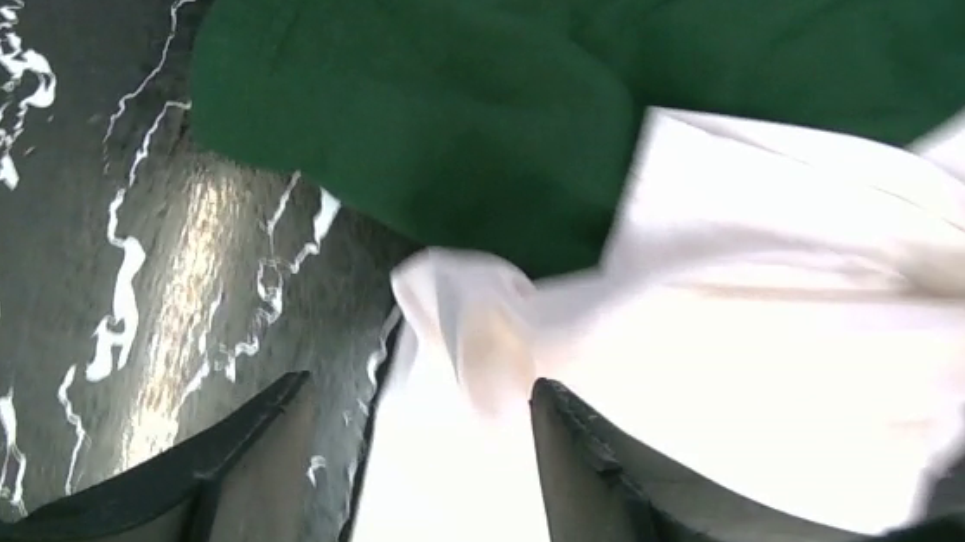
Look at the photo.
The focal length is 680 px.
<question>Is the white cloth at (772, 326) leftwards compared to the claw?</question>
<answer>No</answer>
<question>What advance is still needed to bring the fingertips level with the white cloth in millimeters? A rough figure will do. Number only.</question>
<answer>52</answer>
